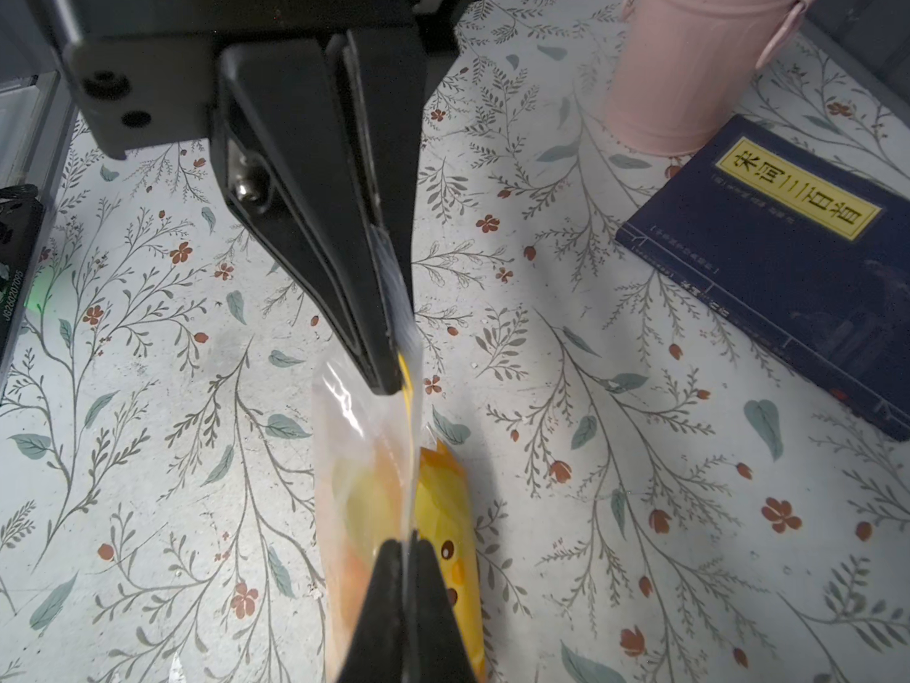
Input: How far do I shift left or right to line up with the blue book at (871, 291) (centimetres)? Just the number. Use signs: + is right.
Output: +26
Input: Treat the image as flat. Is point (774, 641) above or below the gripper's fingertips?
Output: below
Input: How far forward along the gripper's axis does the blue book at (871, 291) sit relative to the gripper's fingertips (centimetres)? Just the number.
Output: 16
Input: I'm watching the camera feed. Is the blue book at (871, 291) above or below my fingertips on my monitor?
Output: above
